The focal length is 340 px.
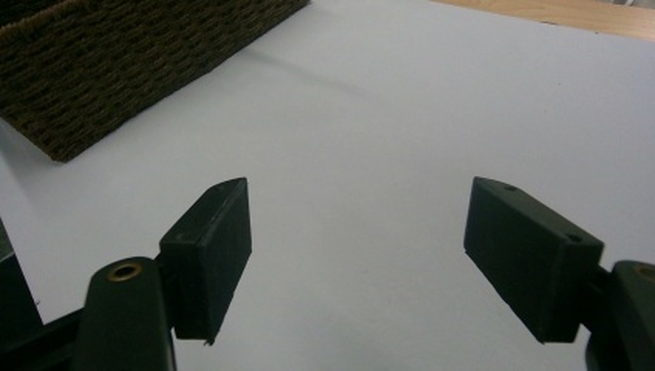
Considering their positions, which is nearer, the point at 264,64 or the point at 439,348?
the point at 439,348

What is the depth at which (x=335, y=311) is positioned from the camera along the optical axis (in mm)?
206

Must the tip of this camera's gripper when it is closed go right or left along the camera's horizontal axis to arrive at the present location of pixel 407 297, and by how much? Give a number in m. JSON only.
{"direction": "right", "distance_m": 0.040}

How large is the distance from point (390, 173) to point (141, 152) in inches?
9.78

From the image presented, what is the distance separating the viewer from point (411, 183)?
25.4cm

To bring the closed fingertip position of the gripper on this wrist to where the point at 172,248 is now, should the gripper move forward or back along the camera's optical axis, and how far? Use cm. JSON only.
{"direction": "back", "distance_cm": 4.3}

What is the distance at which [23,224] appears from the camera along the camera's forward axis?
0.303 m

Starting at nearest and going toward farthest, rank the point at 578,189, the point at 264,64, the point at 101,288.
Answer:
the point at 101,288 < the point at 578,189 < the point at 264,64

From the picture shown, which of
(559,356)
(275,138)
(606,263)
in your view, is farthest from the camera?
(275,138)

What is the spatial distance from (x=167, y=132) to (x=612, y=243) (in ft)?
1.245

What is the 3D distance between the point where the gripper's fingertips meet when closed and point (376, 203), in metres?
0.140

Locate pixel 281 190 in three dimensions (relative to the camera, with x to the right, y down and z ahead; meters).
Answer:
(-0.036, 0.005, 0.273)

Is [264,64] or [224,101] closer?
[224,101]

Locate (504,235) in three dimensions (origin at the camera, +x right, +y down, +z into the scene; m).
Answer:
(0.045, 0.013, 0.086)

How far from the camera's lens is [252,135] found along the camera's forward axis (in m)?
0.321

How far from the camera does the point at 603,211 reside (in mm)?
214

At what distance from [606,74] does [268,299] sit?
332 mm

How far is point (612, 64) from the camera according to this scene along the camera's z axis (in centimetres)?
29.2

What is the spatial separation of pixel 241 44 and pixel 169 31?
0.290 ft

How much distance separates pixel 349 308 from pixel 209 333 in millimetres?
145

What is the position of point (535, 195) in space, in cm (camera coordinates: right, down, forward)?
(14.3, 0.7, 23.0)

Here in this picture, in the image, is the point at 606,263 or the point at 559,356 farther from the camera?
the point at 606,263

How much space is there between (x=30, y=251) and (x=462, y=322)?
34.3 centimetres

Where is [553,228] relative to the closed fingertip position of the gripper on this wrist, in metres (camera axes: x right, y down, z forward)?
(0.040, 0.003, -0.041)

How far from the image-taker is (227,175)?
0.295m

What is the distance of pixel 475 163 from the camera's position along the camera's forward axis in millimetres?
255

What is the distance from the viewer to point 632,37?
308mm
